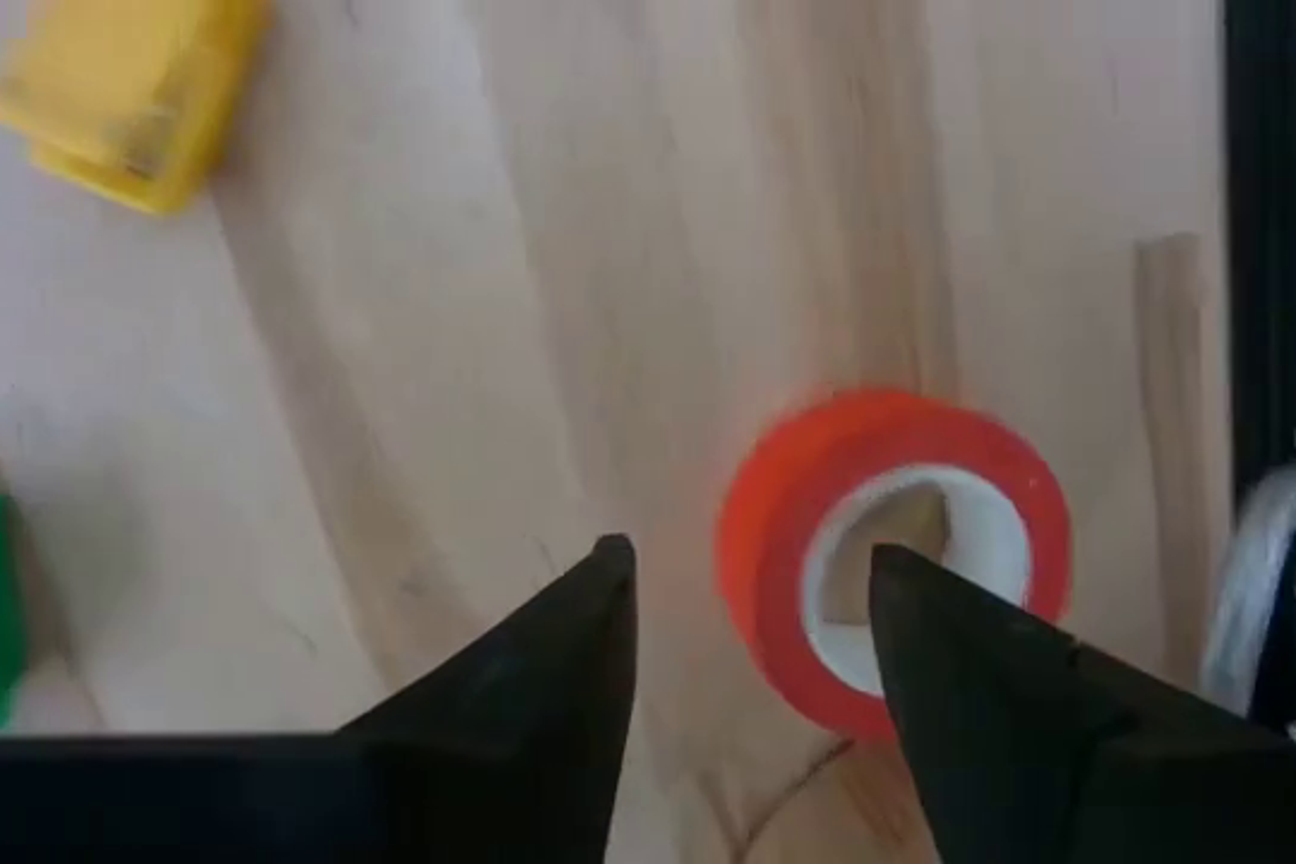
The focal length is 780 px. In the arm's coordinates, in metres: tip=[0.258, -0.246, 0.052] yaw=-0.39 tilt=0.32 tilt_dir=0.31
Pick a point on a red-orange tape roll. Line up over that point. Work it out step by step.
Red-orange tape roll: at (783, 534)
Where the gripper would land: (713, 534)
Gap right in the image ≈ 0.007 m
Gap up in the image ≈ 0.003 m
Image right, in the arm's axes = (cos(yaw), sin(yaw)) = (cos(-0.39), sin(-0.39)) = (0.925, -0.380)
Image up, in the arm's axes = (-sin(yaw), cos(yaw)) = (0.380, 0.925)
Move = gap right * image right + gap up * image up = 0.007 * (0.925, -0.380) + 0.003 * (0.380, 0.925) = (0.008, 0.000) m
Goal = tip + move = (0.258, -0.246) + (0.008, 0.000) = (0.266, -0.246) m
Length of the move = sqrt(0.008^2 + 0.000^2) = 0.008 m
Lined up before the move (within 0.02 m)? 0.008 < 0.02, so yes
